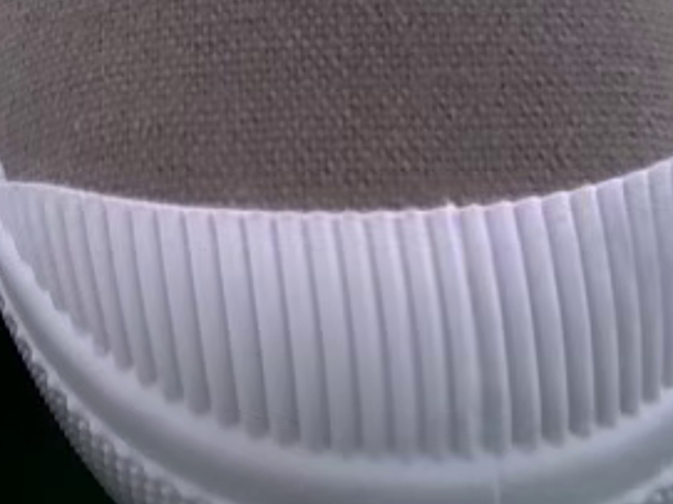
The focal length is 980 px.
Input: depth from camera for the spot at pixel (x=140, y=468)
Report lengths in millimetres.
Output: 69mm
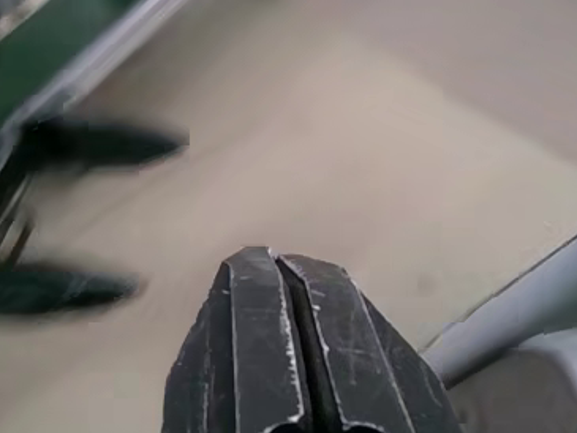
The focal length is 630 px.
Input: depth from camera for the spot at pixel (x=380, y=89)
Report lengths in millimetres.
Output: 434mm
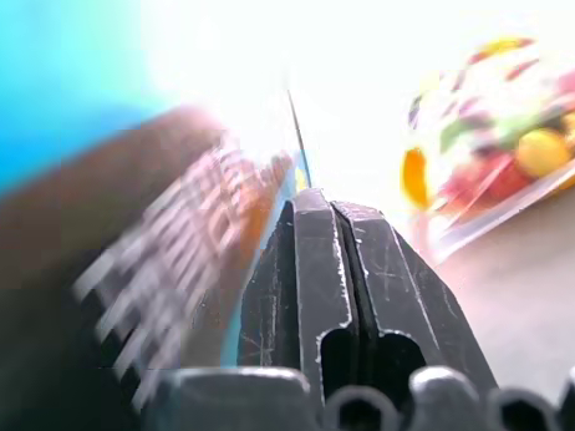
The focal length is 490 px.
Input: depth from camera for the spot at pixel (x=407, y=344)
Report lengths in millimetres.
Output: 61mm
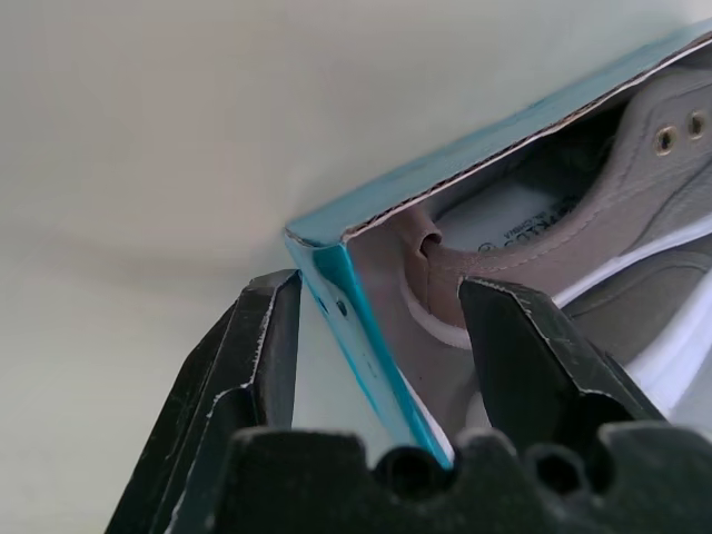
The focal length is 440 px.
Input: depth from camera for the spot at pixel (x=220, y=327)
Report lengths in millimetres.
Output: 73mm
